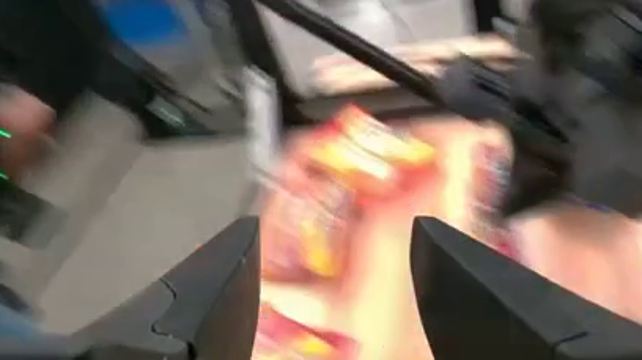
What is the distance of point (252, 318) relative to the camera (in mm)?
98

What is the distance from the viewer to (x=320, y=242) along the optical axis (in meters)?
0.51

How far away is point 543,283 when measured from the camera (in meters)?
0.08

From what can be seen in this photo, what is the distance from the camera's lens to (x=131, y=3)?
235.8cm

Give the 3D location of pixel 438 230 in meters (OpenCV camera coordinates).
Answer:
(0.022, 0.009, 0.096)

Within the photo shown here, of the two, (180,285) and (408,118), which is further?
(408,118)

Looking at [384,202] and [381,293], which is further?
[384,202]

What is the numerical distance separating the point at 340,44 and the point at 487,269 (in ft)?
1.89

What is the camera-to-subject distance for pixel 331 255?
0.51 metres

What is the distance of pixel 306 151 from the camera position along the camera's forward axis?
2.139 feet

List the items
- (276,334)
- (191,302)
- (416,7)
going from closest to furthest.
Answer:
(191,302) → (276,334) → (416,7)

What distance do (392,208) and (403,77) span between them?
17.5 centimetres

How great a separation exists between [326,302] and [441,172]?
0.665 feet

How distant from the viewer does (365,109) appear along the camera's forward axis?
687 millimetres

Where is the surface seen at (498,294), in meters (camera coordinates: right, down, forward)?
(0.024, 0.016, 0.072)

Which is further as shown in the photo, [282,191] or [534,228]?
[282,191]

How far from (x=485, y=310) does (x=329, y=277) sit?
0.46m

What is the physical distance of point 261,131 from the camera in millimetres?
666

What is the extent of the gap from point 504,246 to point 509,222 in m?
0.13

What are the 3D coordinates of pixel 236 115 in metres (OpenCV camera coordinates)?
(-0.131, -0.100, 0.779)

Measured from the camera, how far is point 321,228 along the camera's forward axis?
519mm

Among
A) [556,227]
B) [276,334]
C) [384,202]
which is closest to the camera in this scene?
[276,334]

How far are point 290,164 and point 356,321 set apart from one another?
0.848ft
